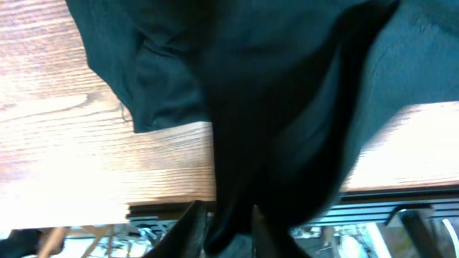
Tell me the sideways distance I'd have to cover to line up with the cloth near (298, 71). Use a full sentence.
The lateral shift required before the jaws line up with the cloth near (298, 71) is 54 millimeters to the right.
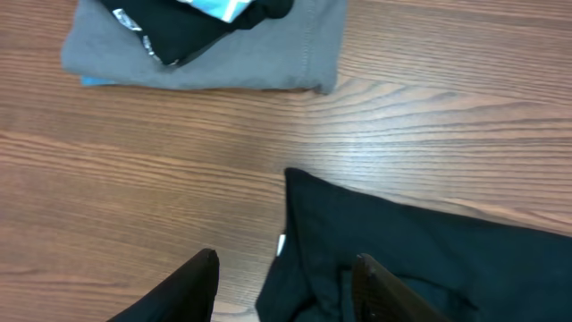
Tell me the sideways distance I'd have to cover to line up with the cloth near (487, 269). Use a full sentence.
The lateral shift required before the jaws line up with the cloth near (487, 269) is 221 millimeters to the right.
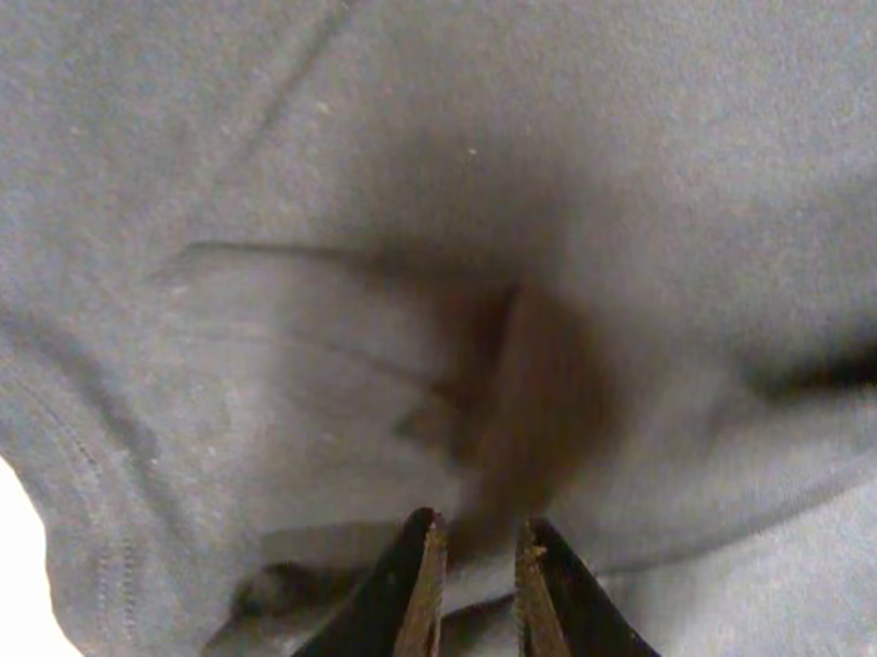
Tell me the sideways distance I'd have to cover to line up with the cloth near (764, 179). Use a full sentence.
The lateral shift required before the jaws line up with the cloth near (764, 179) is 73 millimeters to the right.
